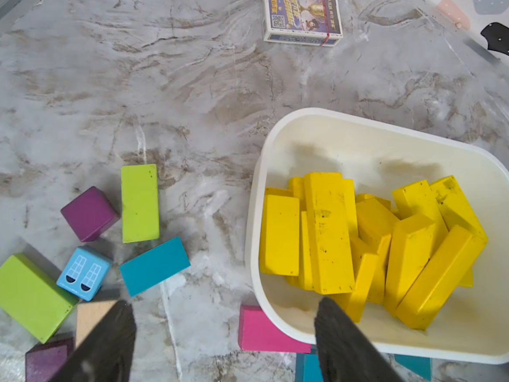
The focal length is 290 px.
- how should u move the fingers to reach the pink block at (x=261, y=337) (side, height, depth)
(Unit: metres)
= right by 0.029 / down by 0.148 / forward by 0.086
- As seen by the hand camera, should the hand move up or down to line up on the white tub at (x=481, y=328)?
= down
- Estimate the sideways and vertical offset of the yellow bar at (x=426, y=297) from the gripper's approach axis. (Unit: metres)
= right by 0.168 / down by 0.126
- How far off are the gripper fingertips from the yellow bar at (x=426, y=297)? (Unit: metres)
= 0.234
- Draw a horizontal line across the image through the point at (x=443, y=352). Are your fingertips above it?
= yes
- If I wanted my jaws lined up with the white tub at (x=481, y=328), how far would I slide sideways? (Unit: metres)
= right by 0.217
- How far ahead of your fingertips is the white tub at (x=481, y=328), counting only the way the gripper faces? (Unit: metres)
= 0.094
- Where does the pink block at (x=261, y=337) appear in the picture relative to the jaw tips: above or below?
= below
